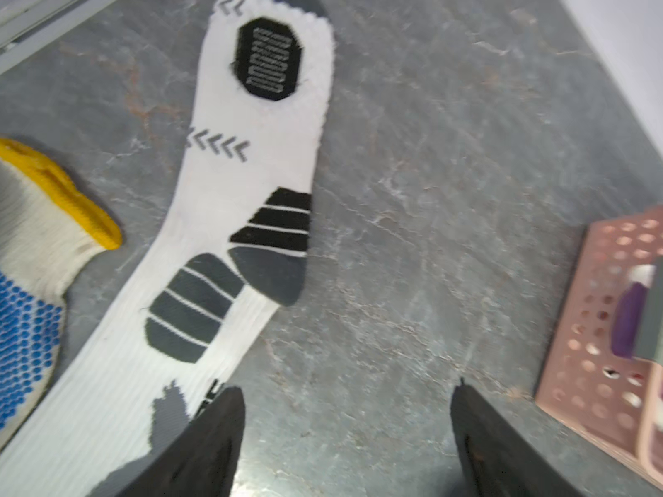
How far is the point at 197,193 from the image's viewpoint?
183mm

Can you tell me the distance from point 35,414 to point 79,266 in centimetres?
7.6

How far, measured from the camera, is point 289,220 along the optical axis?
0.192m

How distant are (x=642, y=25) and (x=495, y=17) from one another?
0.197m

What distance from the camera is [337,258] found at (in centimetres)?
21.3

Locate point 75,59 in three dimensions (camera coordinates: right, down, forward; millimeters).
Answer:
(-156, -109, 176)

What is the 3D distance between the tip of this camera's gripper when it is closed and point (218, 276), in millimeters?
117

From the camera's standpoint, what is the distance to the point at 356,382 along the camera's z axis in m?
0.210

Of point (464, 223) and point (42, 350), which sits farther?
point (464, 223)

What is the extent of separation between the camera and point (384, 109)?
234 mm

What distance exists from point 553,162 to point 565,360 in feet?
0.614

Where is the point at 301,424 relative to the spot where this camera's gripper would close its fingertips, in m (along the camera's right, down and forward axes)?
(-0.024, 0.066, 0.102)

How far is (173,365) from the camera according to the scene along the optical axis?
17.5 cm

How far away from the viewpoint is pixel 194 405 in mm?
177

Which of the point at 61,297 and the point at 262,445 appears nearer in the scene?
the point at 61,297

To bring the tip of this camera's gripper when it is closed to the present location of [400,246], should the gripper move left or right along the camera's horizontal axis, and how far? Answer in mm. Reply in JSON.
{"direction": "right", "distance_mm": 53}

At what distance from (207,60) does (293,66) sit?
0.056 meters

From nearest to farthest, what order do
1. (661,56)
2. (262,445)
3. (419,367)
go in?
(262,445), (419,367), (661,56)

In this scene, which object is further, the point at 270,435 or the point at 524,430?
the point at 524,430

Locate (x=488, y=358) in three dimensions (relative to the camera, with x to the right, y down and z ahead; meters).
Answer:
(0.141, 0.092, 0.245)

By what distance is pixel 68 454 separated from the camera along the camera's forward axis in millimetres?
160

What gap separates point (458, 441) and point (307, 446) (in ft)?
0.478

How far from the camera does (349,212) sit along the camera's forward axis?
0.219m

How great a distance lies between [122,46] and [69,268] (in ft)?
0.441

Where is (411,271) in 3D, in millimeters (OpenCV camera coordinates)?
(67, 18, 229)

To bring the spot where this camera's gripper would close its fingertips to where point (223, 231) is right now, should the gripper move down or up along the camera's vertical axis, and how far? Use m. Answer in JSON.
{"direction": "up", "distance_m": 0.060}

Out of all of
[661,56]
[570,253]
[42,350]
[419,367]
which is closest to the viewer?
[42,350]
